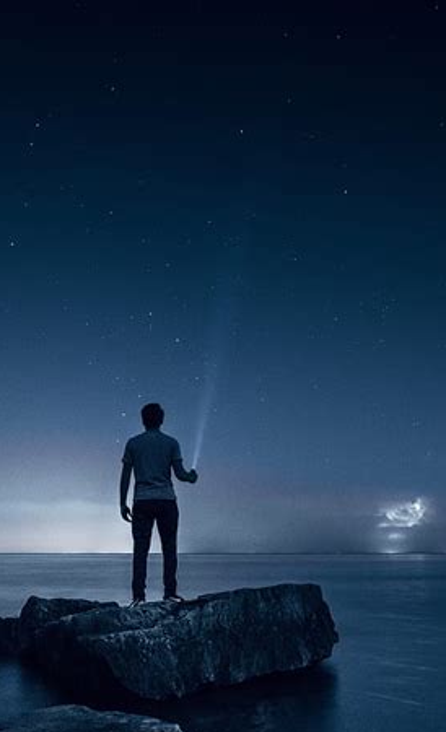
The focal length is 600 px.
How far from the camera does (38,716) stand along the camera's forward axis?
141 inches

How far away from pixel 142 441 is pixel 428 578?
117 ft

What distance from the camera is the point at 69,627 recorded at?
6.35 meters

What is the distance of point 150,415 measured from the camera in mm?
7368

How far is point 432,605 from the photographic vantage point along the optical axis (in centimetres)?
1824

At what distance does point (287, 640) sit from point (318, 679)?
60cm

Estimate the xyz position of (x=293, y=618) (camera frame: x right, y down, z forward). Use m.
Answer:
(0.91, 3.29, 7.25)

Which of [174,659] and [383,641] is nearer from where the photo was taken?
[174,659]

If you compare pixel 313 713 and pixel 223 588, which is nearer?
pixel 313 713

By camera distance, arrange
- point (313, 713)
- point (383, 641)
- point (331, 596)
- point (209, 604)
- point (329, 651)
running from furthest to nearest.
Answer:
point (331, 596)
point (383, 641)
point (329, 651)
point (209, 604)
point (313, 713)

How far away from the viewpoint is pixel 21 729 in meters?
3.36

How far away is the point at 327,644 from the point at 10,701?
403cm

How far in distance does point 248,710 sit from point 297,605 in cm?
199

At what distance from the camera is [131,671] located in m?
5.58

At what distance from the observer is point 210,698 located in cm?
582

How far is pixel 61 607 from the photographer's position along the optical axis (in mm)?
8326

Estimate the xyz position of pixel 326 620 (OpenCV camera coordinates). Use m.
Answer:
(1.42, 3.55, 7.74)

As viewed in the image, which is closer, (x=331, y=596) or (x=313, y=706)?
(x=313, y=706)

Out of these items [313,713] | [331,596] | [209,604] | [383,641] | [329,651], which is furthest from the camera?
[331,596]

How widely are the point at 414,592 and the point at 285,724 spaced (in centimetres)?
2170

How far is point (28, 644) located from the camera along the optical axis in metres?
7.82

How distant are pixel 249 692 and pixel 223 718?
1.13 metres

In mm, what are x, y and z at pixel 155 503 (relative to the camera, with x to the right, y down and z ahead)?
(-796, 1706, 7028)
